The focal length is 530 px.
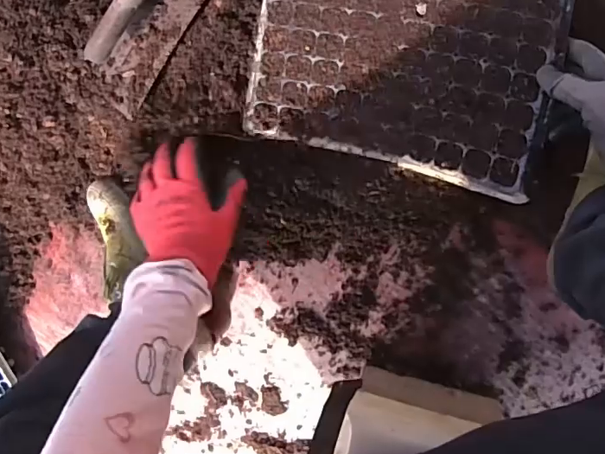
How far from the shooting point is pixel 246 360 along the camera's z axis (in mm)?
641

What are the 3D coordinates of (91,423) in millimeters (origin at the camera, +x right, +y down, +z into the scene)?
(-140, 122, 309)

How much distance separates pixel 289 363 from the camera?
623 mm

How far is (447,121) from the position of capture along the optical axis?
1.479 ft

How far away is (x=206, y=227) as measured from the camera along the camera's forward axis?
478 mm

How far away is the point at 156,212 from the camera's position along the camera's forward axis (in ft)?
1.601

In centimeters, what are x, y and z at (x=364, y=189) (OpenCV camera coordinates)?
(5.9, -3.6, 50.8)

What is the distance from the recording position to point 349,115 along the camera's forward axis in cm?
48.8

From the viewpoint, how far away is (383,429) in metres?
0.441

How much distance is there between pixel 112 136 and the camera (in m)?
0.591

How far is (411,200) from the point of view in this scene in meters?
0.499

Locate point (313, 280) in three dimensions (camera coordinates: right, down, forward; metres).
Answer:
(0.013, 0.059, 0.584)
